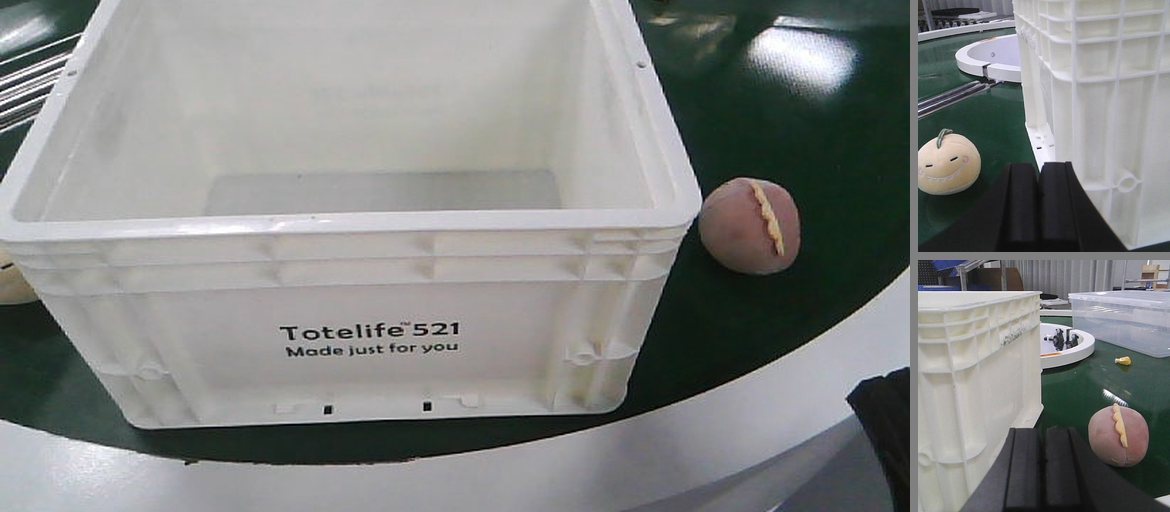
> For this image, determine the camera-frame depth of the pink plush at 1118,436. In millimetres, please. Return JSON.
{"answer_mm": 309}
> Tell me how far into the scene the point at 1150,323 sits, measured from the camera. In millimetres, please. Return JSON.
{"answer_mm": 810}
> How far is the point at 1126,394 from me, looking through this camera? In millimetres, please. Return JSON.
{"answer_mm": 585}
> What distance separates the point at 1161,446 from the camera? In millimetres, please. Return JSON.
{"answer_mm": 403}
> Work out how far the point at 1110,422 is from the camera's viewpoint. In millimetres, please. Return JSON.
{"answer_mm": 324}
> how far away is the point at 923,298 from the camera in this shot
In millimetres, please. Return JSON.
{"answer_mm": 494}
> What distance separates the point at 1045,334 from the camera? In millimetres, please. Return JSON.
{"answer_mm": 1223}
